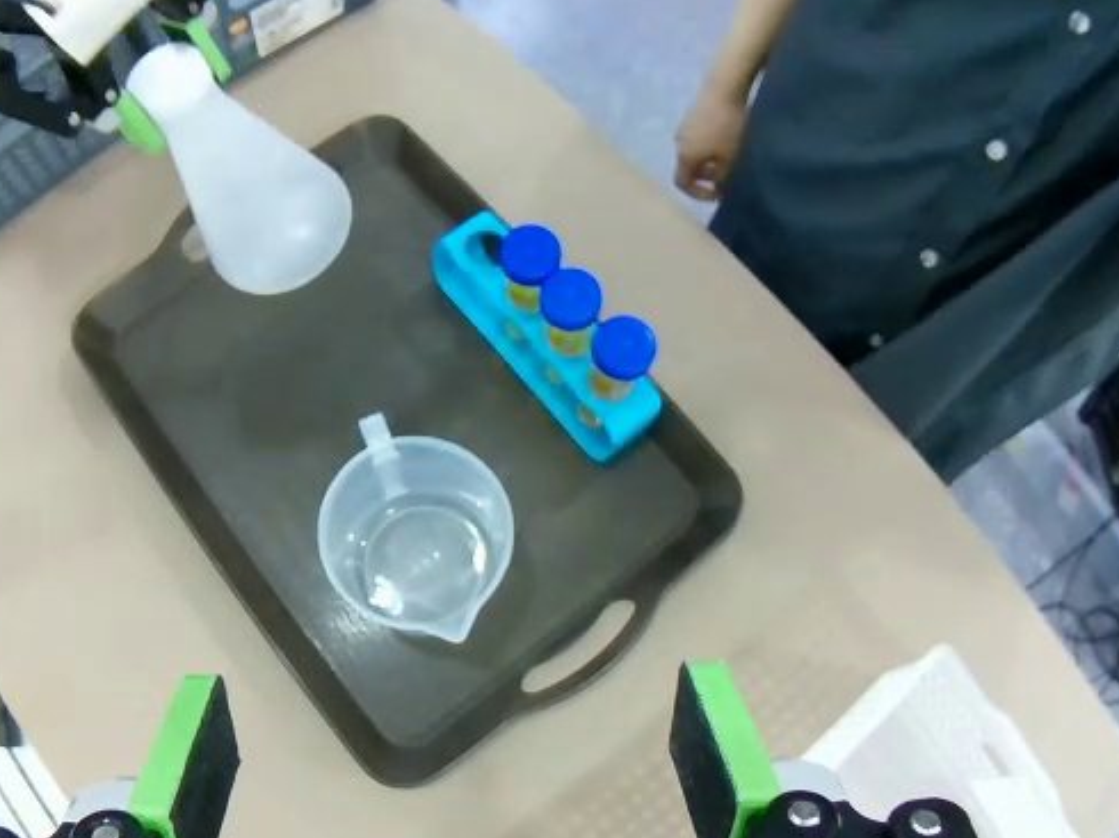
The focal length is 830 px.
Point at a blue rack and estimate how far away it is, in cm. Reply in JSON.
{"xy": [601, 425], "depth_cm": 50.3}
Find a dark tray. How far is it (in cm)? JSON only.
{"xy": [240, 391], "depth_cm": 54.6}
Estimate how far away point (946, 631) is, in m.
0.486
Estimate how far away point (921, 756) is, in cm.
44.2
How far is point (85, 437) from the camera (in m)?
0.544
